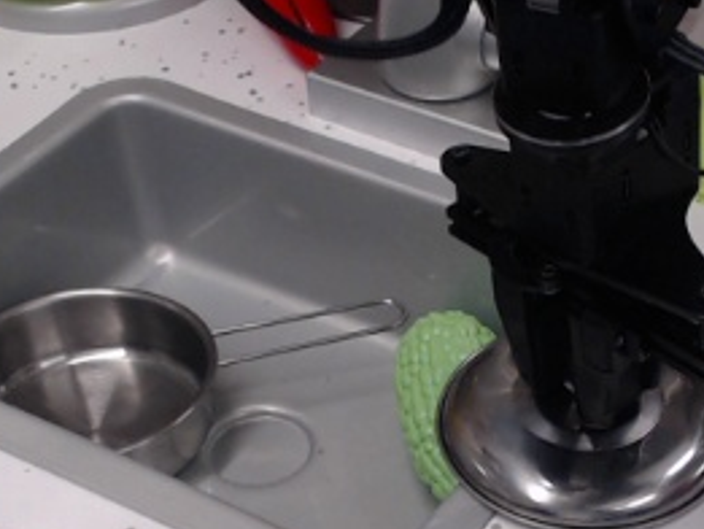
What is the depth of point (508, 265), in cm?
46.1
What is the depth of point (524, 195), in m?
0.436
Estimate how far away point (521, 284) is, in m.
0.461
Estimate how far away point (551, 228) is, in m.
0.437
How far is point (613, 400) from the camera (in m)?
0.465
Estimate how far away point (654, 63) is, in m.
0.398
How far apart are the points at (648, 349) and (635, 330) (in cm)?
0.8
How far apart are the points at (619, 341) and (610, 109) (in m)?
0.068
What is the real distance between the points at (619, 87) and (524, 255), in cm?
7.1
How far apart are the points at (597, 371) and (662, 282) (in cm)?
4.0
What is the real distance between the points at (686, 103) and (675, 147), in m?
0.012
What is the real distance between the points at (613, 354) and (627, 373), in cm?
1.0
